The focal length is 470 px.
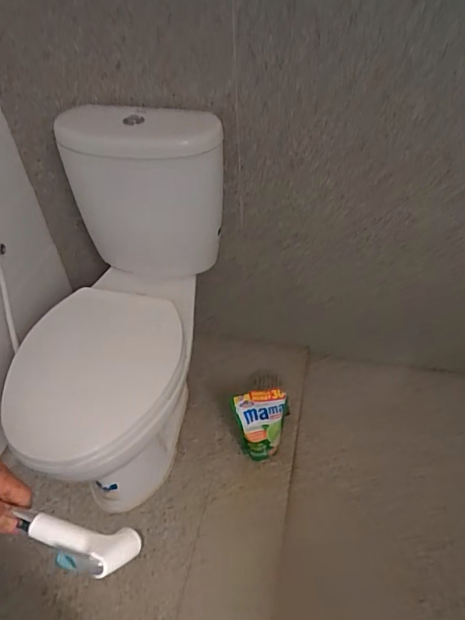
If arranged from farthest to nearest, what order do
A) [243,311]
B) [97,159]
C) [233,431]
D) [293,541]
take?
[243,311] → [233,431] → [293,541] → [97,159]

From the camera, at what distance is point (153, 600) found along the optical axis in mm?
1050

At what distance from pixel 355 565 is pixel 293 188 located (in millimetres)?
920

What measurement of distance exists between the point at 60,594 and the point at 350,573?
663 millimetres

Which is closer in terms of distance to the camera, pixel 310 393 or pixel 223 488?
pixel 223 488

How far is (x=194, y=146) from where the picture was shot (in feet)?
3.26

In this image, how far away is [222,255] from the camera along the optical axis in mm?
1416

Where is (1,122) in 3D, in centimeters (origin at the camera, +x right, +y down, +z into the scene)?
(-57.4, -46.6, 117.1)

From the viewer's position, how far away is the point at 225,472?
1.26 metres

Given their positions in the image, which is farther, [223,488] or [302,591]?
[223,488]

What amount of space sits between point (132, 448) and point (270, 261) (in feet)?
2.24

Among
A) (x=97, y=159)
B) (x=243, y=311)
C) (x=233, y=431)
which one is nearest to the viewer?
(x=97, y=159)

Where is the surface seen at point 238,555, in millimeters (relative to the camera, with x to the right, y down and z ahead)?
(14, 581, 1112)

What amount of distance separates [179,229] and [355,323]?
65.3 cm

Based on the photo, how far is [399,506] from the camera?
1200mm

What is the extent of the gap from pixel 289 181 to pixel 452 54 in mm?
427

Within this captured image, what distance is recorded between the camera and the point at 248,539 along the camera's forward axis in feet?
3.74

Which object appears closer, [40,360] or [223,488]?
[40,360]

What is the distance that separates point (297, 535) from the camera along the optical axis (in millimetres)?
1146

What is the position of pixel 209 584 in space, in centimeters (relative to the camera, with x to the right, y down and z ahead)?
(-5.3, 62.3, 106.7)

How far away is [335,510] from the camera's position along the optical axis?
46.74 inches

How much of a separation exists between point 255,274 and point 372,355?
485 millimetres

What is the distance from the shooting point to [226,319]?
1554 mm
